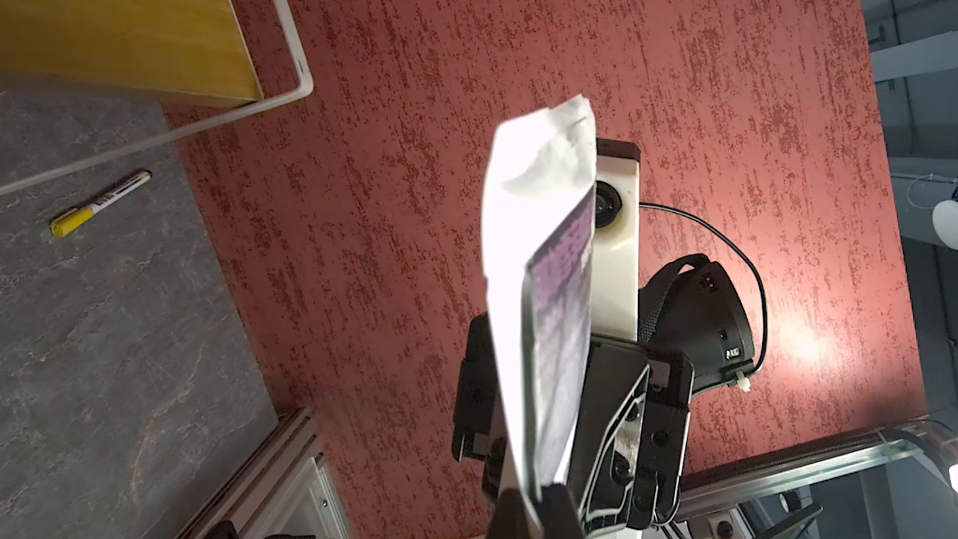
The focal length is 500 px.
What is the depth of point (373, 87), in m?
0.70
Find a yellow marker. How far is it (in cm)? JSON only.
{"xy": [80, 214], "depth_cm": 49.0}
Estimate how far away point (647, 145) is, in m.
0.72
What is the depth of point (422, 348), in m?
0.77
